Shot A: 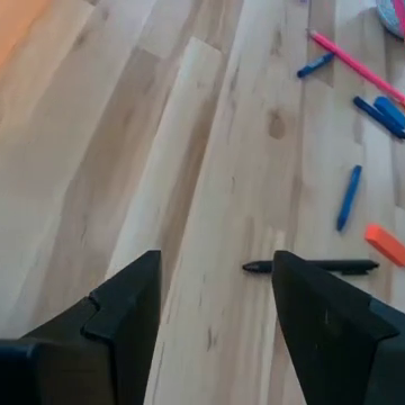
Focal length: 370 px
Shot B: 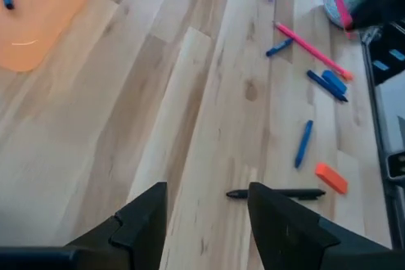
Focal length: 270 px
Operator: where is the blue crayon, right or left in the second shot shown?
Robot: right
